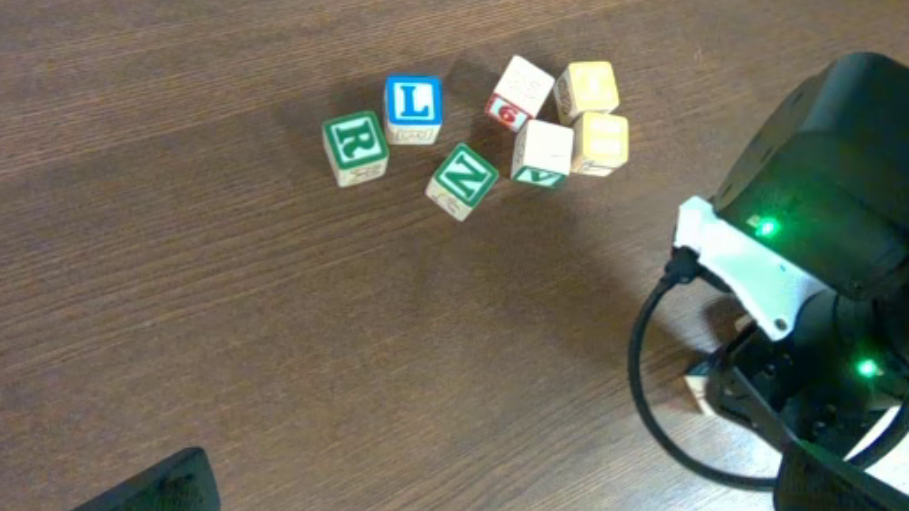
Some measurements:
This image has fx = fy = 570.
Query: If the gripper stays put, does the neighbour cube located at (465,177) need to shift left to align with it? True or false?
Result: False.
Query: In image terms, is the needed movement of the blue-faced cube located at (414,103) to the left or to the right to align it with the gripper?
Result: Right.
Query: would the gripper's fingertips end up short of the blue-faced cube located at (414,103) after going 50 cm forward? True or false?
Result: False.
